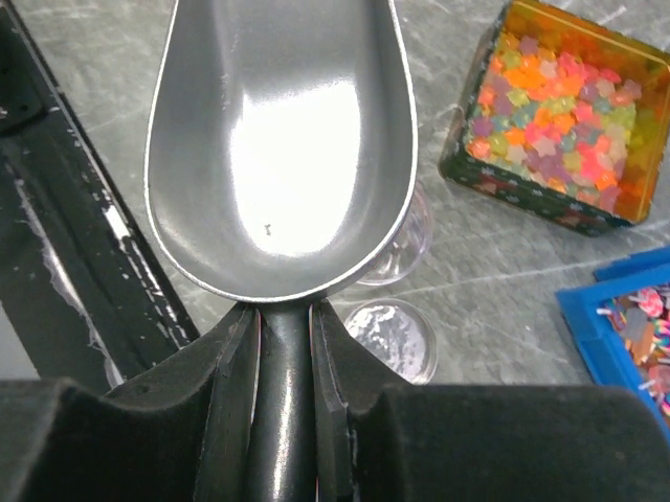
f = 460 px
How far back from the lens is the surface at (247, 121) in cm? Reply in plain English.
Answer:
I'd estimate 15.1 cm.
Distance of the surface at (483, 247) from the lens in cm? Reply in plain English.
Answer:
42.9 cm or so.
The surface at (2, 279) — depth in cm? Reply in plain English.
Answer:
Its depth is about 35.4 cm.
